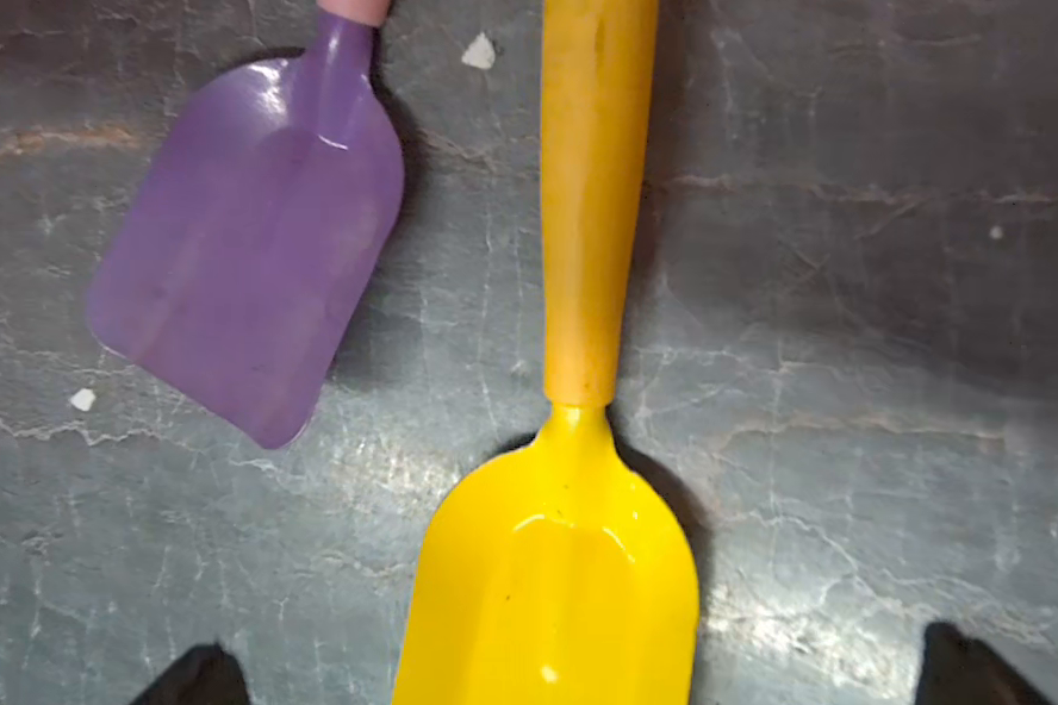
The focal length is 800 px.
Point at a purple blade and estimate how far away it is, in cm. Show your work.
Pixel: (234, 272)
Edges: (179, 390), (365, 28)
Size in pixels = sqrt((365 - 179)**2 + (390 - 28)**2) = 407 px
True size ~ 10.0 cm
Depth = focal length * true size / size in pixels = 800 * 10.0 / 407 = 19.7 cm
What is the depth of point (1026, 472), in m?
0.172
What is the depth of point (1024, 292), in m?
0.172
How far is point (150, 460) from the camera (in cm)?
23.8
